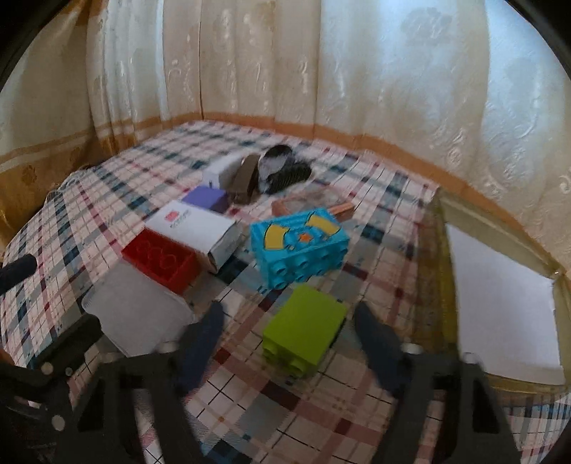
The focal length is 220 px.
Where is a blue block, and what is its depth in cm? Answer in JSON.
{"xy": [300, 246], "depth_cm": 14.4}
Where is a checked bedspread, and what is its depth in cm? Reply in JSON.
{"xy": [321, 410], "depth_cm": 9.7}
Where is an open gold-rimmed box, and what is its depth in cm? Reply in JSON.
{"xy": [443, 282], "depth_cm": 11.2}
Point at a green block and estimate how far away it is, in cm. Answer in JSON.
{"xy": [305, 330], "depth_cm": 10.4}
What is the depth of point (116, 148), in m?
0.724
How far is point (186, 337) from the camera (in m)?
0.073
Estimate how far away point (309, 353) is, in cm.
9.5
